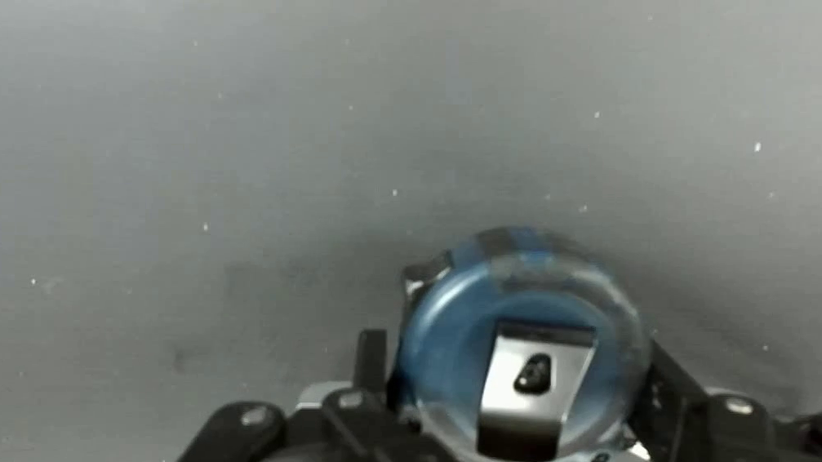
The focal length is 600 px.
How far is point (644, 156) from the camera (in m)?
0.186
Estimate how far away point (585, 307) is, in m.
0.142
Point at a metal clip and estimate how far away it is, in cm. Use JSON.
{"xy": [524, 413], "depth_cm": 14.6}
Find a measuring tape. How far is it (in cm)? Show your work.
Position in the image: (524, 348)
Edge pixels: (401, 332), (648, 359)
Size in pixels = √((648 − 401)² + (359 − 332)²) = 248 px
True size ≈ 6.0 cm
Depth = focal length × true size / size in pixels = 600 × 6.0 / 248 = 14.5 cm
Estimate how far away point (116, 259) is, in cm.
20.8
